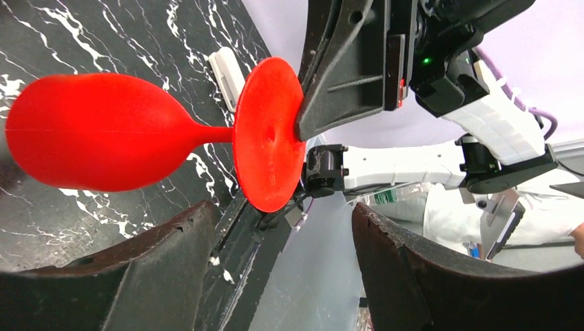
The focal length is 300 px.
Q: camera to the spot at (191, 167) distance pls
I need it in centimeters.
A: Around 43 centimeters.
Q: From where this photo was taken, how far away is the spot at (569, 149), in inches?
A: It's about 27 inches away.
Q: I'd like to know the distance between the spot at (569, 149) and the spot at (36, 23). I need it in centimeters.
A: Somewhere around 100 centimeters.
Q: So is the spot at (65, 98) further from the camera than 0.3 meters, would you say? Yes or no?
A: no
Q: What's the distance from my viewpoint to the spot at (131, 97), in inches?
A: Depth: 6 inches.
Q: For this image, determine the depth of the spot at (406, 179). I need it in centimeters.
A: That's 50 centimeters.
